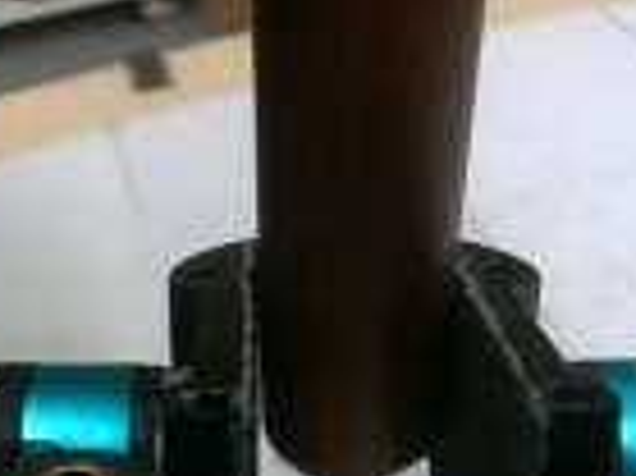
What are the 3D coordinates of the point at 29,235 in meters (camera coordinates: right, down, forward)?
(-0.125, -0.001, 0.421)

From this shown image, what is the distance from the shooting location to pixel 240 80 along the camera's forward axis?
530mm

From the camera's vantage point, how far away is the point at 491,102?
46.7 centimetres

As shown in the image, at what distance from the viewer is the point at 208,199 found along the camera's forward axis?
429 mm

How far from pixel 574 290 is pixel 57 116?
0.294 m

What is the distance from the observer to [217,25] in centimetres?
192.9

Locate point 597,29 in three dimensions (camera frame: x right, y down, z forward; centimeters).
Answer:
(13.7, -10.3, 51.0)

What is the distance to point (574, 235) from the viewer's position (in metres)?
0.385

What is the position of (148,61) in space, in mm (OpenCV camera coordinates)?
(-97, -99, 561)

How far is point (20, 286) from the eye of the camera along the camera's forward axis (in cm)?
39.5

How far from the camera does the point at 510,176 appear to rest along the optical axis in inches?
16.53

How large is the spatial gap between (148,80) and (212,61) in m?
0.037

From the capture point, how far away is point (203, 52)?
1.854 feet

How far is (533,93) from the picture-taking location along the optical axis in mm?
467
